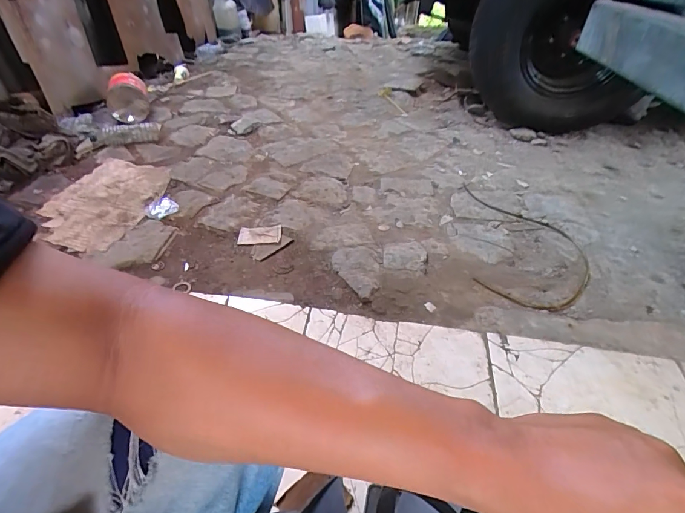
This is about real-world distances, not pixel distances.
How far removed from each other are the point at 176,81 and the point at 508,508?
1.891 metres

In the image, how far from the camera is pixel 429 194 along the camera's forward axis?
3.742 feet

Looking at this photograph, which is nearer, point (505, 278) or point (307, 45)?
point (505, 278)

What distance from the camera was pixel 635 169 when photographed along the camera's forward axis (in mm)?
1212

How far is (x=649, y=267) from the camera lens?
2.962 feet

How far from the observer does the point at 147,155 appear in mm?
1217

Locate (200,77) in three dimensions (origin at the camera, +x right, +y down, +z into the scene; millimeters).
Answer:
(-634, -799, 1656)

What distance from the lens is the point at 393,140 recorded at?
4.516ft

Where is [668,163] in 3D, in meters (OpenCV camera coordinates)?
(1.090, -0.310, 1.237)

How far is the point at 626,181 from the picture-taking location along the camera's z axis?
3.851ft

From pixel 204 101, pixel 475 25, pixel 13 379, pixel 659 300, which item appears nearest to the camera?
pixel 13 379

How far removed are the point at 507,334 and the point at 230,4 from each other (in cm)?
197.5

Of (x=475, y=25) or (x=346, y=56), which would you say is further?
(x=346, y=56)

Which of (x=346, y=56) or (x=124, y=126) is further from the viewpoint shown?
(x=346, y=56)

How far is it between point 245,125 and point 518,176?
0.973 metres

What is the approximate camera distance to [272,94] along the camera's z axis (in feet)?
5.124

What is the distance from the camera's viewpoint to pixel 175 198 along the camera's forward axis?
1.115 meters

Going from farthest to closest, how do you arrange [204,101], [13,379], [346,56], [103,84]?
[346,56], [204,101], [103,84], [13,379]

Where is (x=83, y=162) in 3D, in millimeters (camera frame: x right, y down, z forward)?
(-799, -290, 1141)

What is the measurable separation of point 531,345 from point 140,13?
1876 mm

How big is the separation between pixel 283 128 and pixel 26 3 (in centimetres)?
83.9

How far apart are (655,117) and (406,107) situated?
3.102 ft

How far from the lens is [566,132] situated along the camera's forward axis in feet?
4.328
